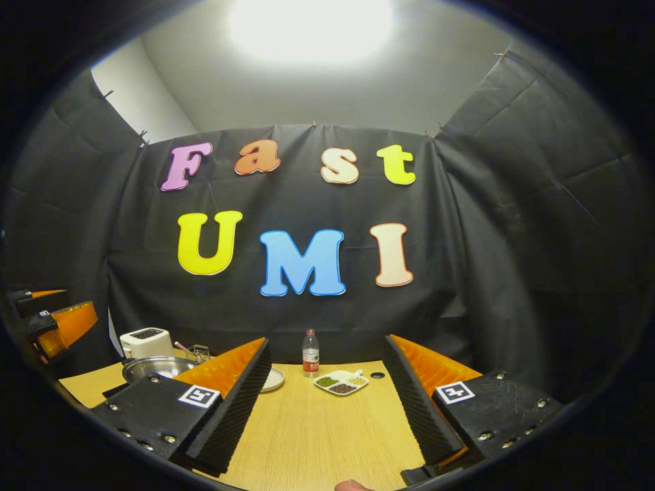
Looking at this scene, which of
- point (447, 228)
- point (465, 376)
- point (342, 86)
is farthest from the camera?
point (342, 86)

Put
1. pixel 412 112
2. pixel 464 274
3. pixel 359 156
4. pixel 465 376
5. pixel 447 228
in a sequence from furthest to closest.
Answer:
pixel 412 112 > pixel 359 156 > pixel 447 228 > pixel 464 274 > pixel 465 376

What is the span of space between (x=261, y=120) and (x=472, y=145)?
2.328 metres

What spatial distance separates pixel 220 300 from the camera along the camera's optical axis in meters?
0.832

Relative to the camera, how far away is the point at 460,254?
0.819m

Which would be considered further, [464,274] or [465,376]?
[464,274]

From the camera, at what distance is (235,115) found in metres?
1.972

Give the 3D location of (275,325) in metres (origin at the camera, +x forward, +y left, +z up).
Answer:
(0.833, 0.215, -0.375)

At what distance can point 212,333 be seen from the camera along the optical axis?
79.5 cm

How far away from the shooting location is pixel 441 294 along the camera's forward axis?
840 millimetres

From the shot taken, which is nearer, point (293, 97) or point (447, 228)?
point (447, 228)

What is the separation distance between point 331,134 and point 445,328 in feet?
4.099

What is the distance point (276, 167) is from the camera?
993 mm

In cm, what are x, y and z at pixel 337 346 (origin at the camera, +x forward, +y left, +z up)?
(82.2, -4.3, -47.6)

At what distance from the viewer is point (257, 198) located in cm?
94.4

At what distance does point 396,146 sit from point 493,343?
3.886 feet

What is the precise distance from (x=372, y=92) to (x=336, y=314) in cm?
239.2

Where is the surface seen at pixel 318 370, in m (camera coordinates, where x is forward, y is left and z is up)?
(0.697, 0.029, -0.530)

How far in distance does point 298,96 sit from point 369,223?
1.991 m

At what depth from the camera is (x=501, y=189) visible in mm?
624

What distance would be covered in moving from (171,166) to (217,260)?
71.2 centimetres

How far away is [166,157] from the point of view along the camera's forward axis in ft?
3.018

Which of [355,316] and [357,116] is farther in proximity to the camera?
[357,116]
